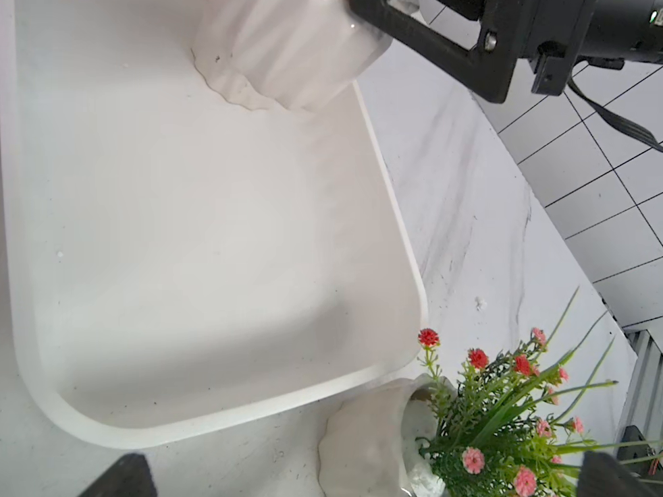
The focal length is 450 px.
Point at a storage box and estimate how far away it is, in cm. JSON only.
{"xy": [14, 173], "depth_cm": 20.9}
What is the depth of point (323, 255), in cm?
39.1
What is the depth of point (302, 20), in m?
0.205
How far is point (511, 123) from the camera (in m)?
0.735
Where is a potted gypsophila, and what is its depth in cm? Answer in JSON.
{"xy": [281, 13], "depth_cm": 20.6}
